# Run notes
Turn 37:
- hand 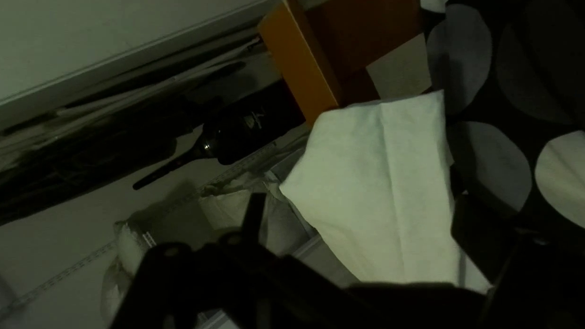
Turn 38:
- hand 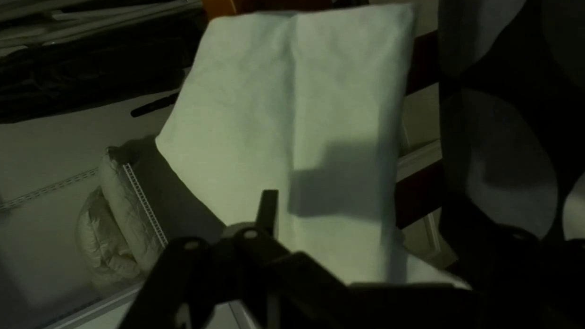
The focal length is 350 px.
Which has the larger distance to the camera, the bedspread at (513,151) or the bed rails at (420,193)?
Farther: the bed rails

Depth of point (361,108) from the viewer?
0.146 m, roughly.

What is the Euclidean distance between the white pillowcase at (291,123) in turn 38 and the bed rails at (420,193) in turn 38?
approx 0.158 m

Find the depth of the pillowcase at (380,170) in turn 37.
I'd estimate 0.301 m.

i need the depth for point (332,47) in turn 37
0.335 m.

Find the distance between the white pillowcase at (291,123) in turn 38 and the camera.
That's 0.163 m.

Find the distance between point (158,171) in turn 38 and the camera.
It's 1.429 m away.

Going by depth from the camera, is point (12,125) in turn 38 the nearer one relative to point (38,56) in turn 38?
no

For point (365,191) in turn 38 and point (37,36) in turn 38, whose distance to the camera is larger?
Point (37,36) in turn 38, I'd say.

